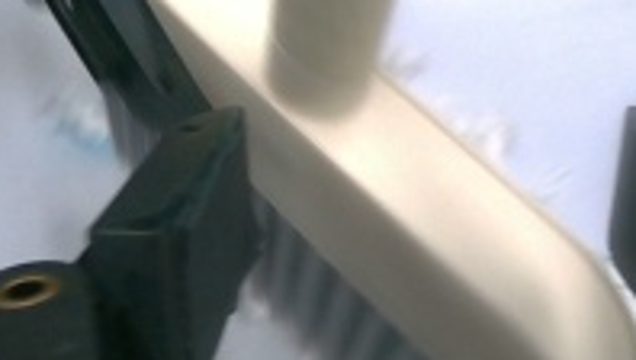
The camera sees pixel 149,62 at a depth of 0.147 meters.
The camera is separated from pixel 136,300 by 0.071 meters.
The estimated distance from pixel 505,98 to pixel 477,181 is 0.236 meters.
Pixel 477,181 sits 0.129 meters from the camera.
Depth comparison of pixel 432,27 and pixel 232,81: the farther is pixel 432,27.
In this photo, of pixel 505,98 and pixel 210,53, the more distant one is pixel 505,98.
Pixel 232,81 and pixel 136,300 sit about 0.075 meters from each other.
